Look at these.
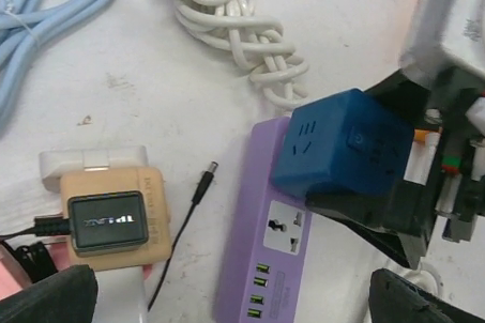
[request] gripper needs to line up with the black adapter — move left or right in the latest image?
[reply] left
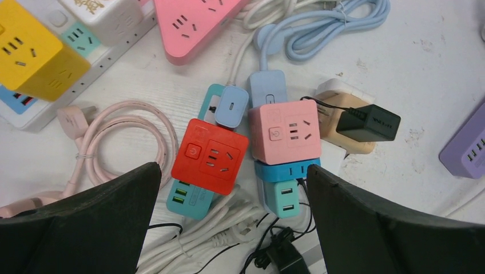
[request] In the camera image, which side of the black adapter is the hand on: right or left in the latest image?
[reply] left
